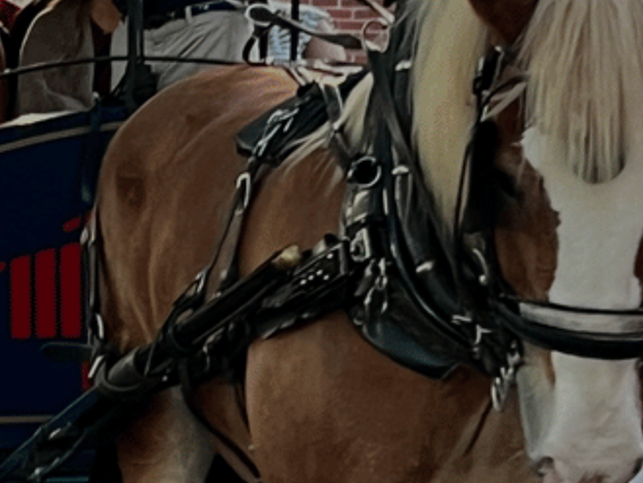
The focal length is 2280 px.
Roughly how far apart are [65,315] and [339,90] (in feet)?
4.16

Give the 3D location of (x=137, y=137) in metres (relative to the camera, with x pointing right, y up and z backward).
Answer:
(-0.41, 0.23, -5.13)

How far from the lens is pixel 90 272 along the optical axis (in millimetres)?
5333

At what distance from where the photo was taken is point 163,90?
5.25 m

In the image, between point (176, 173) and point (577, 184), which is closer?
point (577, 184)

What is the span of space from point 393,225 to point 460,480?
0.45 m

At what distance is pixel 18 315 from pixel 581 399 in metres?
2.28

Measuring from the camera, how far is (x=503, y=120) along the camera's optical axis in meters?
3.62

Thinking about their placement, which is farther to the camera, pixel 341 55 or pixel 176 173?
pixel 341 55

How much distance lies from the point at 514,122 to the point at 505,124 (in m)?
0.02

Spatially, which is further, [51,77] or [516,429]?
[51,77]

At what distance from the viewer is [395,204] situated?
3952 mm

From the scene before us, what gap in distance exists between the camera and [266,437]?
13.6ft

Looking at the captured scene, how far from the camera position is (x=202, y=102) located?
5081 millimetres

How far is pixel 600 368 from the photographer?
11.5ft

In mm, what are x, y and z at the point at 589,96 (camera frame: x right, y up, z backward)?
(403, 219, -3479)

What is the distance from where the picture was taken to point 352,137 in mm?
4195

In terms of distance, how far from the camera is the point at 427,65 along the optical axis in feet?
12.7

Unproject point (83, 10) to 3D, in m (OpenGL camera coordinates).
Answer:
(-0.68, 0.66, -6.51)

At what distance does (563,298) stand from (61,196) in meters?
2.20

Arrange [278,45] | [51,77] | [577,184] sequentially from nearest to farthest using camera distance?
[577,184] < [51,77] < [278,45]

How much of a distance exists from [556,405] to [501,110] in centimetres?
47

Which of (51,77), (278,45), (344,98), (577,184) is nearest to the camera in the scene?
(577,184)
